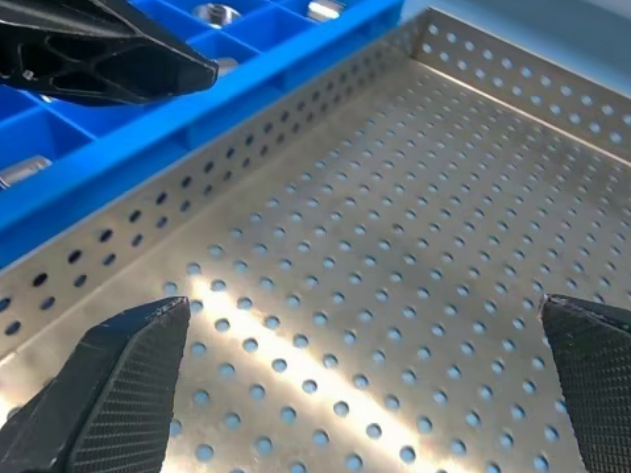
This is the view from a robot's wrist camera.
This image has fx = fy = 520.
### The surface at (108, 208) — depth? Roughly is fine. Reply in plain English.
The depth at the surface at (108, 208) is 0.21 meters.

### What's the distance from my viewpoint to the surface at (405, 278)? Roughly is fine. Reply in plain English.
The depth of the surface at (405, 278) is 0.28 meters.

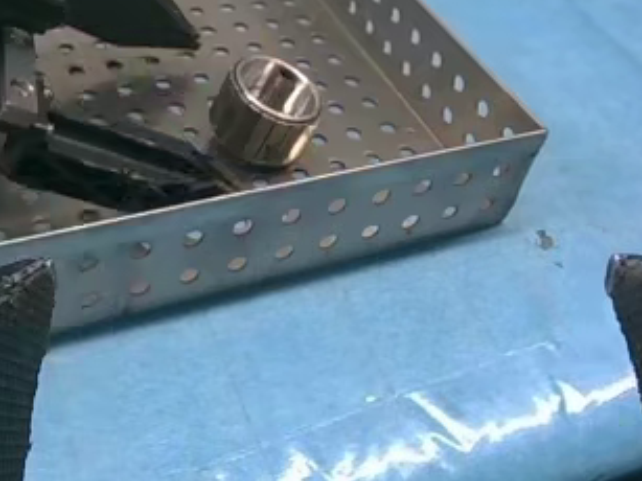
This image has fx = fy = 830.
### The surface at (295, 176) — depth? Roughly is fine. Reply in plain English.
The depth at the surface at (295, 176) is 0.29 meters.

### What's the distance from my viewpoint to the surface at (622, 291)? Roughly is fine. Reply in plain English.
The depth of the surface at (622, 291) is 0.11 meters.

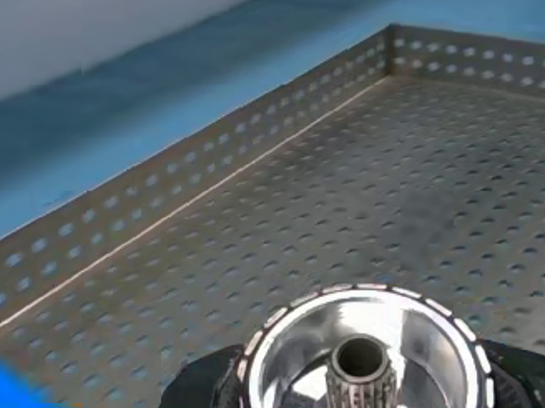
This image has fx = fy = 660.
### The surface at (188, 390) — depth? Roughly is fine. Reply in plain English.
The depth at the surface at (188, 390) is 0.08 meters.

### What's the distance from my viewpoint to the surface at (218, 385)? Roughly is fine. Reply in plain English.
The depth of the surface at (218, 385) is 0.08 meters.

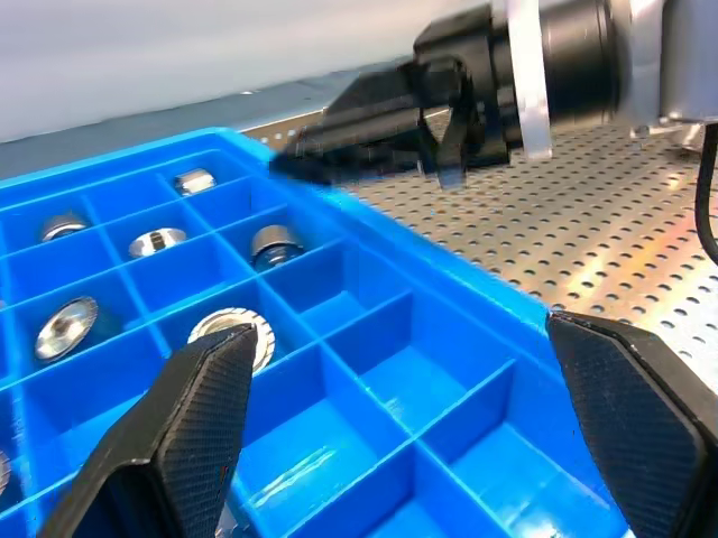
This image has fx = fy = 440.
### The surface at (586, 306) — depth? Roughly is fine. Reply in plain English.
The depth at the surface at (586, 306) is 0.26 meters.

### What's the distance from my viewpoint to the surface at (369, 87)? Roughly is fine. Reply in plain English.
The depth of the surface at (369, 87) is 0.18 meters.

